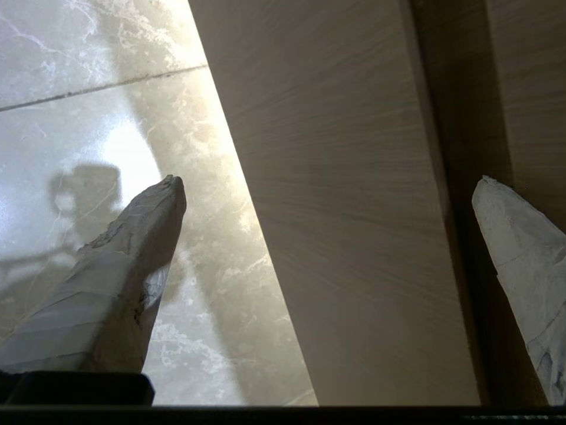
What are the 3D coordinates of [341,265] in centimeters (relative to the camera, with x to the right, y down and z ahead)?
(3.6, 3.3, 23.4)

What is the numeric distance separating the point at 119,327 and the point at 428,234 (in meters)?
0.122

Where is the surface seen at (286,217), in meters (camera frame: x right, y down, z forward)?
(0.003, 0.004, 0.294)

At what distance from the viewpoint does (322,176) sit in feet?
0.708

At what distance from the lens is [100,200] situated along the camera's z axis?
0.547m

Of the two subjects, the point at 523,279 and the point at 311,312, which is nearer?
the point at 523,279

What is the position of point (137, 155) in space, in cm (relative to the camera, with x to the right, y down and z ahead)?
(-21.1, -8.3, 56.1)

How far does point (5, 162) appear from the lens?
0.502 meters

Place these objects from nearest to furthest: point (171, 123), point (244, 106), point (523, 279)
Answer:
point (523, 279) < point (244, 106) < point (171, 123)

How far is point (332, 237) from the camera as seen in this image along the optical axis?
0.233m

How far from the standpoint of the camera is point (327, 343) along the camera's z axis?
31.0 cm

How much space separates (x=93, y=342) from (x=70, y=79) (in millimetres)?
558

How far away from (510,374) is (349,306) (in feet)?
0.354

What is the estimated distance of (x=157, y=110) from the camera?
0.567m

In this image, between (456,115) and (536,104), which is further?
(456,115)

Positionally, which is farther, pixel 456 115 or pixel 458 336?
pixel 458 336

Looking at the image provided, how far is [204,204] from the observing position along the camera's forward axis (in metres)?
0.601

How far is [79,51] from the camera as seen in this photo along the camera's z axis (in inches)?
20.62

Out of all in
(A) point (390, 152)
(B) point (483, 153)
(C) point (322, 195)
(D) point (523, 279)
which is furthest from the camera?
(C) point (322, 195)

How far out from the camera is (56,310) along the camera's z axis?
0.073 m

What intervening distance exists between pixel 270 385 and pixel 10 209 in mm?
475

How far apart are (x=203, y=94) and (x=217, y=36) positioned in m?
0.297

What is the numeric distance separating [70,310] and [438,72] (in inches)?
5.10
